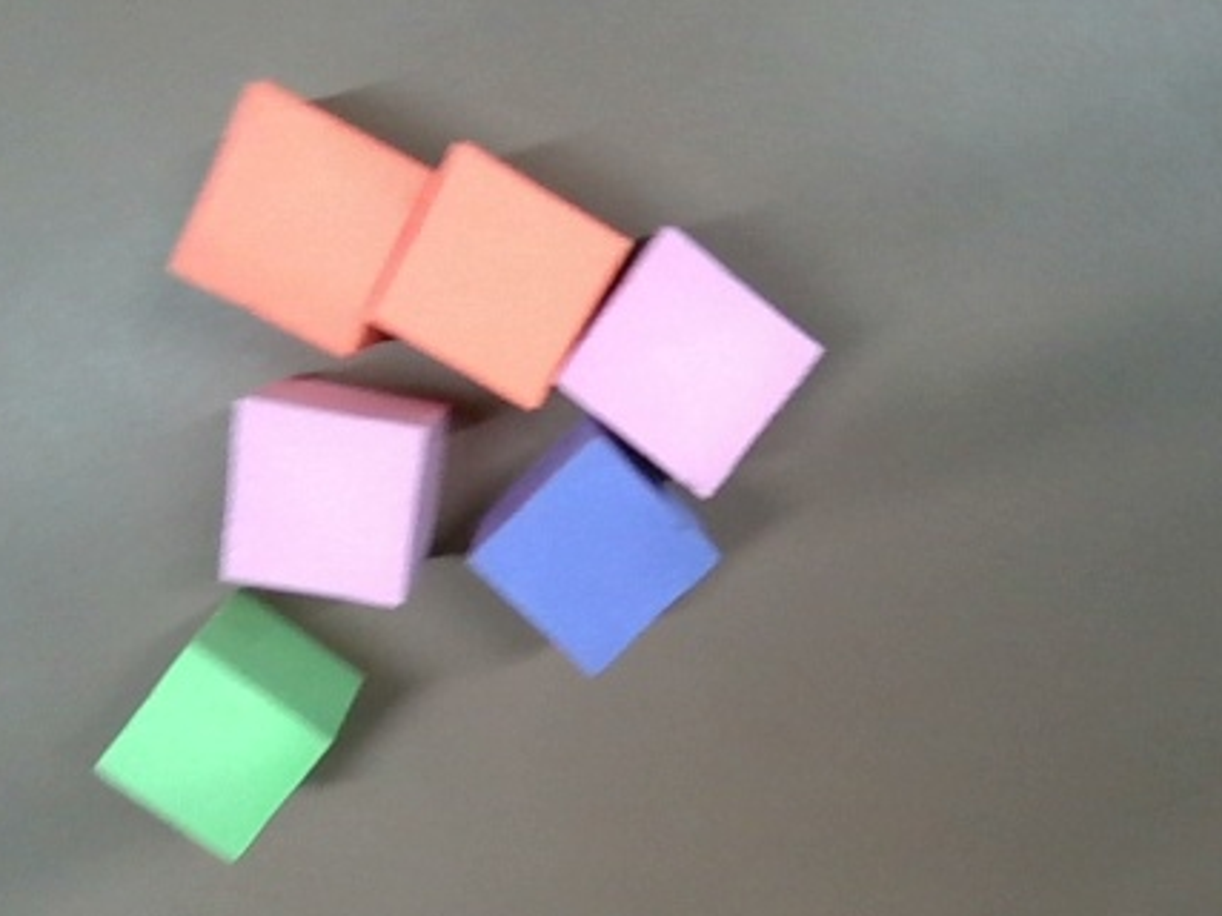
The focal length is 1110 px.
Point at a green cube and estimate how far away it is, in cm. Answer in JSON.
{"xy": [227, 728], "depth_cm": 38.0}
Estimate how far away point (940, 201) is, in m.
0.397
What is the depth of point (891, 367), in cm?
41.3
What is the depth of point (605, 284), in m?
0.343
